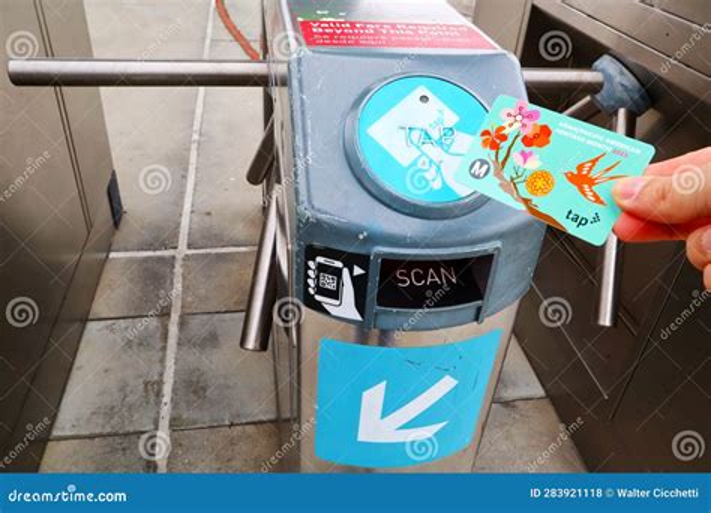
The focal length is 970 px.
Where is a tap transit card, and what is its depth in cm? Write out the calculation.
Pixel: (552, 167)
Edge pixels: (473, 144), (639, 174)
Apparent size = √((639 − 473)² + (174 − 144)²) = 169 px
Real size ≈ 8.3 cm
Distance = focal length × real size ÷ apparent size = 970 × 8.3 ÷ 169 = 47.6 cm
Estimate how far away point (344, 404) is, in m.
0.558
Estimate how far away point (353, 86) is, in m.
0.528
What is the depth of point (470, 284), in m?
0.533
